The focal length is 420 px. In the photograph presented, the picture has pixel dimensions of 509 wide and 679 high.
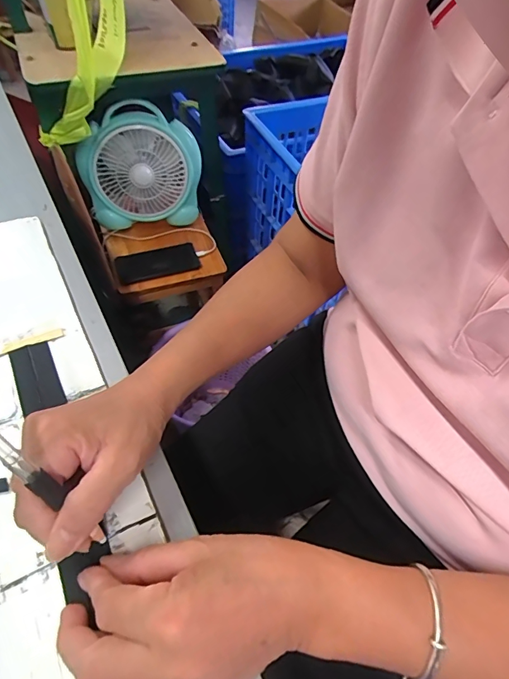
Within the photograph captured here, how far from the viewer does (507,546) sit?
10.82 inches

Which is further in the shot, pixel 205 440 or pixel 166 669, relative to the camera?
pixel 205 440

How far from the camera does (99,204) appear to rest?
0.868 meters

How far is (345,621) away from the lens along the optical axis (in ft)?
0.767

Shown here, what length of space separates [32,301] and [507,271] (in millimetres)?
490

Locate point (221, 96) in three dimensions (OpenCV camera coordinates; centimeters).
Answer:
(-9.5, -70.7, 121.8)

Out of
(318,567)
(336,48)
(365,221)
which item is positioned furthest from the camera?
(336,48)

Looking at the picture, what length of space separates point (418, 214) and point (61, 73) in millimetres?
793

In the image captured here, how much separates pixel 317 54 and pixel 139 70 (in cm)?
95.7

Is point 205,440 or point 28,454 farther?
point 205,440

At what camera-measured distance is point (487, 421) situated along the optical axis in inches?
9.54

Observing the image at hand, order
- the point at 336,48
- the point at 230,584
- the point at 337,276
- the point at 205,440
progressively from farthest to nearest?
the point at 336,48 → the point at 205,440 → the point at 337,276 → the point at 230,584

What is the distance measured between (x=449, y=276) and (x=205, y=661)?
0.237 metres

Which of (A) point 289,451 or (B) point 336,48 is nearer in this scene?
(A) point 289,451

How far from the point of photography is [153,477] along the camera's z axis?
30.9 centimetres

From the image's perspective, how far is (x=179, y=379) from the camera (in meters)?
0.310

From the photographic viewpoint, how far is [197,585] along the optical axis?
0.216 m

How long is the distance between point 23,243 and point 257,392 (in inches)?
12.47

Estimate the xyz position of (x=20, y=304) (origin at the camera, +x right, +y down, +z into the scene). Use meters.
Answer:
(-0.276, -0.041, 0.500)

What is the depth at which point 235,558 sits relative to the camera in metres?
0.233

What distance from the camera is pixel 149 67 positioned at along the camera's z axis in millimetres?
722

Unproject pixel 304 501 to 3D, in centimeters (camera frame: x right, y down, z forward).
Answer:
(5.9, 19.1, 50.2)

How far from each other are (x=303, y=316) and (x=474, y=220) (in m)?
0.209
